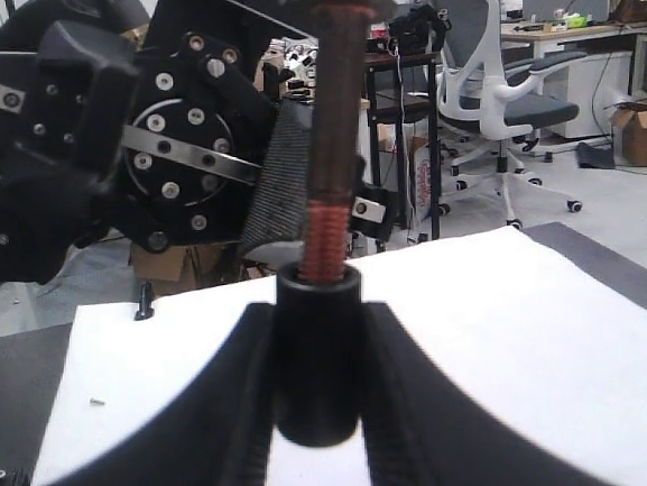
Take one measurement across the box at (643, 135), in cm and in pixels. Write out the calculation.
Real size ≈ 28.0 cm
Endpoints: (643, 111), (643, 165)
Size in the image = 165 - 111 = 54 px
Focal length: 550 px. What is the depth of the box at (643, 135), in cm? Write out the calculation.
Distance from the camera = focal length · real size / size in the image = 550 · 28.0 / 54 = 285.2 cm
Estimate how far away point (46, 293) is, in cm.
223.5
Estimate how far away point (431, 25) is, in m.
1.974
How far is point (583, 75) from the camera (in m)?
3.229
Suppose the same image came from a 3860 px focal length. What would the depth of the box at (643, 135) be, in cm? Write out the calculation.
Distance from the camera = focal length · real size / size in the image = 3860 · 28.0 / 54 = 2001.5 cm
